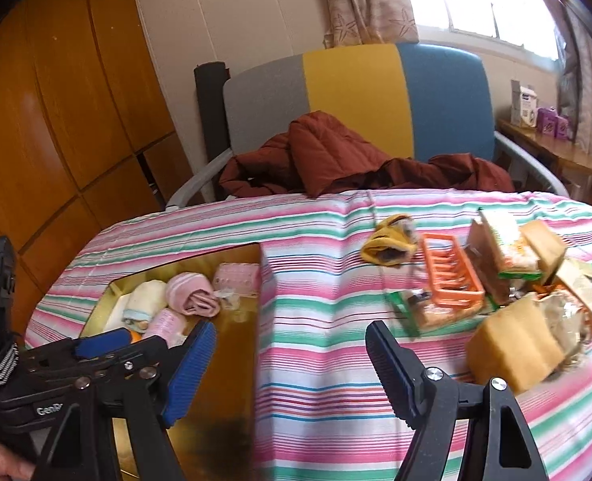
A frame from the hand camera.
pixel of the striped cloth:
(311, 360)
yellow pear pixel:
not in this picture
